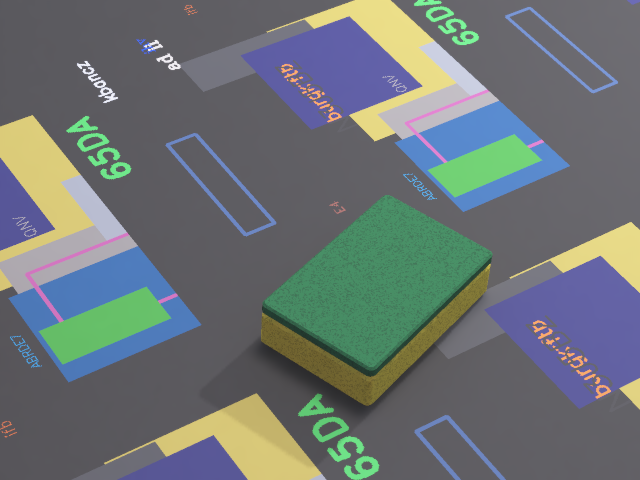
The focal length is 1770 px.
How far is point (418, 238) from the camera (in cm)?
79.9
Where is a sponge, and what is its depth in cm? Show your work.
Location: (375, 298)
Opposite edges: (326, 246), (427, 348)
Apparent size = √((427 − 326)² + (348 − 246)²) = 144 px
Physical size ≈ 6.5 cm
Depth = focal length × physical size / apparent size = 1770 × 6.5 / 144 = 79.9 cm
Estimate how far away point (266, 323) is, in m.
0.770
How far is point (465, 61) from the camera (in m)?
0.934
